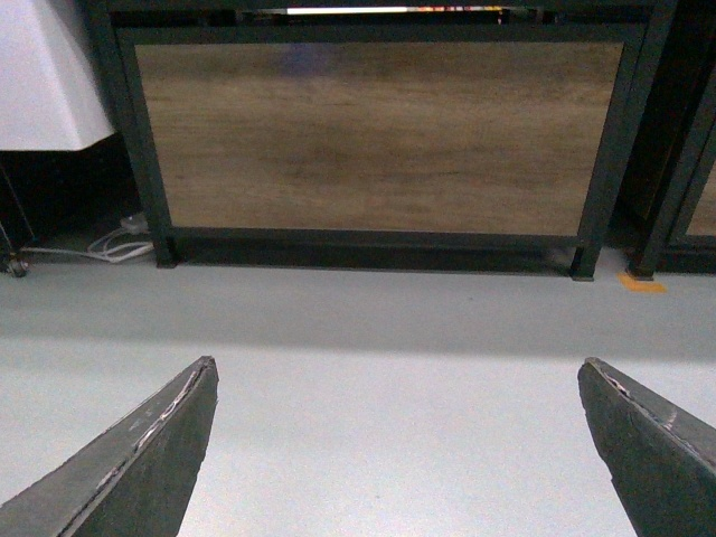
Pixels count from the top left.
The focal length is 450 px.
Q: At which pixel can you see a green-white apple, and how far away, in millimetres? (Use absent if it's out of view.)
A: absent
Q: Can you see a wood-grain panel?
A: yes
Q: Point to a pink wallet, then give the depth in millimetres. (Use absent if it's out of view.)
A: absent
